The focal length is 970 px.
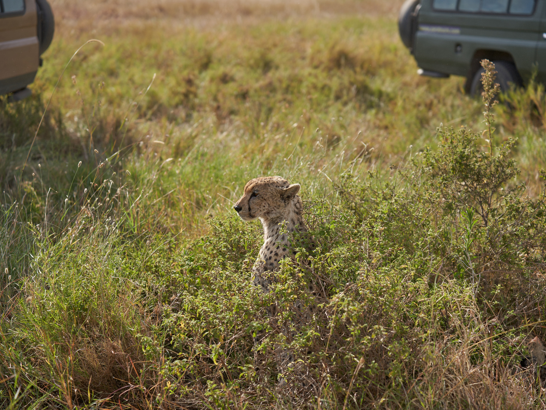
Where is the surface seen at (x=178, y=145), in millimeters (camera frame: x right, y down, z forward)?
(-1032, -647, 10603)

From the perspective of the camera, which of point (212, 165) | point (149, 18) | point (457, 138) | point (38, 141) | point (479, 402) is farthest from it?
point (149, 18)

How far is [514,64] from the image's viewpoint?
14.0 m

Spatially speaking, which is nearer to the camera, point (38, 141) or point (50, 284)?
point (50, 284)

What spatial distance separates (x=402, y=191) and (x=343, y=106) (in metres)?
7.79

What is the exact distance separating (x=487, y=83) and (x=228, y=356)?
102 inches

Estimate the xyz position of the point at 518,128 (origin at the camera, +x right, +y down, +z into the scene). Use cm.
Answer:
(301, -94, 1196)

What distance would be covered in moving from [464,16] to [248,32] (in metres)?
10.2

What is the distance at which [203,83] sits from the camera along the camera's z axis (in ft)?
54.1

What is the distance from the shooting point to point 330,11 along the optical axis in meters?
43.9

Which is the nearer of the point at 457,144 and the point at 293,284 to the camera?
the point at 293,284

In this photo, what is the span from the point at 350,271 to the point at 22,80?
8.14 meters

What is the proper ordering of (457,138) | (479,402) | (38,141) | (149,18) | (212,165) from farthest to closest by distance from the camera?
(149,18), (38,141), (212,165), (457,138), (479,402)

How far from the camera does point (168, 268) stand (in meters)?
6.25

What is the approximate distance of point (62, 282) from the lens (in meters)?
5.59

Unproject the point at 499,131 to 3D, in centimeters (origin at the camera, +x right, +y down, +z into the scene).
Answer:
(283, -92, 1217)

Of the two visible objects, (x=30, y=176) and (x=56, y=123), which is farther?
(x=56, y=123)

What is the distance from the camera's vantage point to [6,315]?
5.50 m

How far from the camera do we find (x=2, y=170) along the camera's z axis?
910 centimetres

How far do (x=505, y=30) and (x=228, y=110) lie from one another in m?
4.07

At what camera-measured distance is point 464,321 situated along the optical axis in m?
5.51

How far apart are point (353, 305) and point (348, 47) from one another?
15.2 meters

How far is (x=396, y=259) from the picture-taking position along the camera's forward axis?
604cm
